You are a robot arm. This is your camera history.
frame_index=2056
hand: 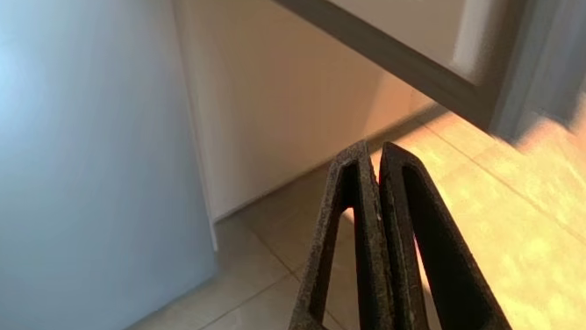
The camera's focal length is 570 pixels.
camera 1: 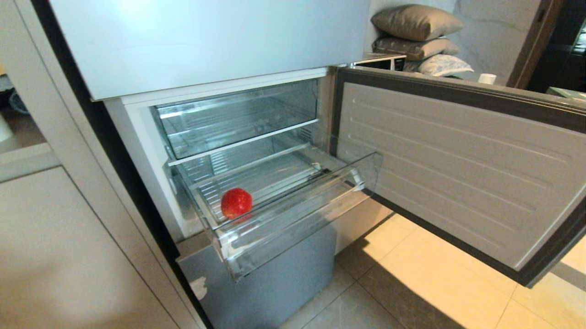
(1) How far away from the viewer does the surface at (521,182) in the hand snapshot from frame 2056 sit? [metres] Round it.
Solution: Approximately 1.42 m.
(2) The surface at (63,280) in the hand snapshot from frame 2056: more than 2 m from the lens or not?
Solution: no
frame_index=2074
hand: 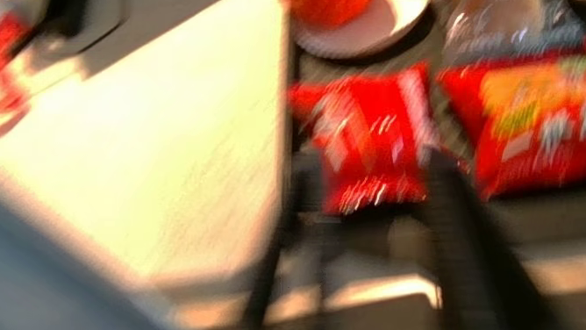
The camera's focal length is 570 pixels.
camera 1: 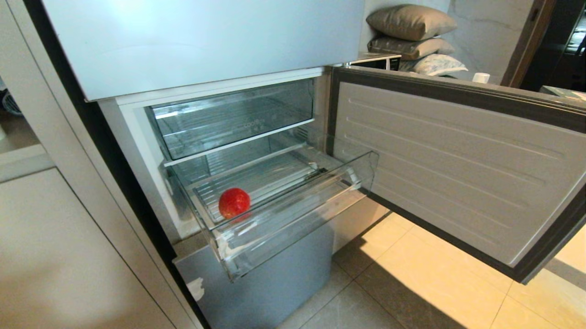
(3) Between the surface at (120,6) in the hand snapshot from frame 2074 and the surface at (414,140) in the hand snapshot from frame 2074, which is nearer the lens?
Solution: I'd say the surface at (414,140) in the hand snapshot from frame 2074.
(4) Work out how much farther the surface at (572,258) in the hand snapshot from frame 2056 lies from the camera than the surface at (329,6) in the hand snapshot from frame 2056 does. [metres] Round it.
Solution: About 0.83 m further away.
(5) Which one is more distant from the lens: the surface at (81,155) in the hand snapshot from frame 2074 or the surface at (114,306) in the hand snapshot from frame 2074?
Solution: The surface at (81,155) in the hand snapshot from frame 2074 is farther.
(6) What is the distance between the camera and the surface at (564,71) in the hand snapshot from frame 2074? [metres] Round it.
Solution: It's roughly 0.32 m from the lens.
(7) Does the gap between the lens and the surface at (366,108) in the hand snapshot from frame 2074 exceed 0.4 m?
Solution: no
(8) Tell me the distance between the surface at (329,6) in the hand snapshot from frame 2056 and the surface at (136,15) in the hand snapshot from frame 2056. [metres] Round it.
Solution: It's about 0.43 m.
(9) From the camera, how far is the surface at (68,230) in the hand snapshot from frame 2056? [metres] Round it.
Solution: Estimated at 0.90 m.
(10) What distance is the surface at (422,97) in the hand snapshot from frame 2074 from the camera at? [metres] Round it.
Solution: The surface at (422,97) in the hand snapshot from frame 2074 sits about 0.35 m away.
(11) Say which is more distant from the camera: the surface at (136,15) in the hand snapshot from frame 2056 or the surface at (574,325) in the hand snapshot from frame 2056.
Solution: Farther: the surface at (574,325) in the hand snapshot from frame 2056
